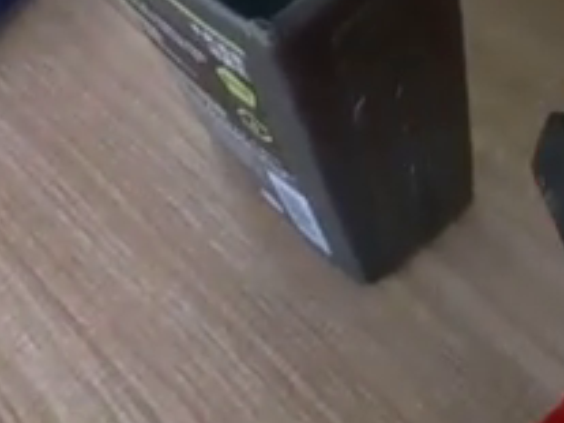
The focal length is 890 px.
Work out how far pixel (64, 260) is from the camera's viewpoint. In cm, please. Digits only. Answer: 23
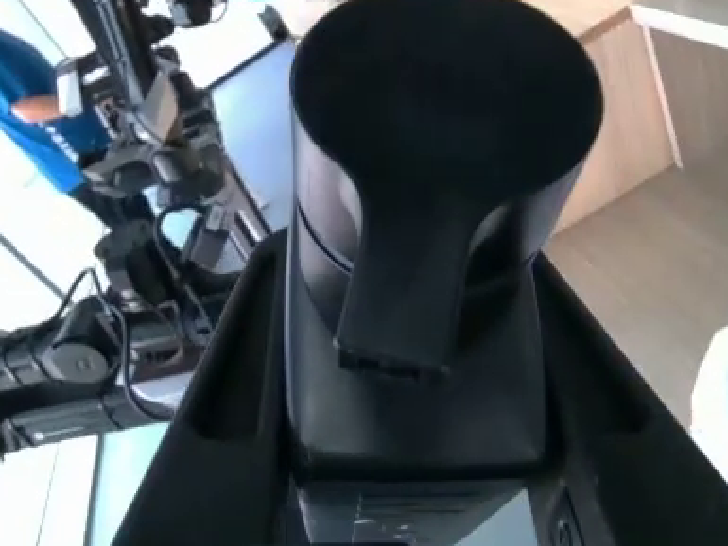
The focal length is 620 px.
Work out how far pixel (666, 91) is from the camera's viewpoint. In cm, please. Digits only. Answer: 83
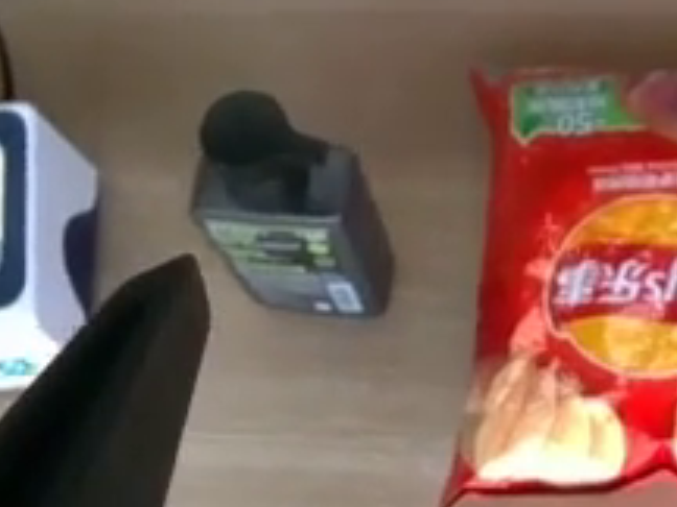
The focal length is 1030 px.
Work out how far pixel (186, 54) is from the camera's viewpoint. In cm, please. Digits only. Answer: 57
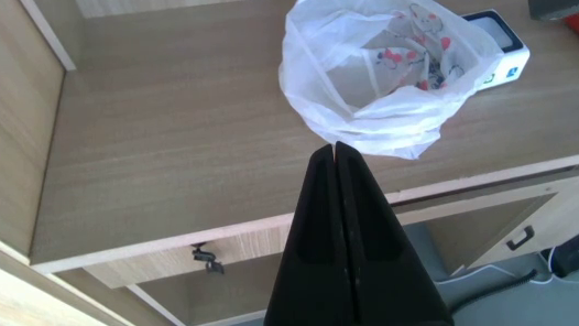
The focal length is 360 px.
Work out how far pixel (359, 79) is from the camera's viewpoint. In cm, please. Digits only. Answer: 57
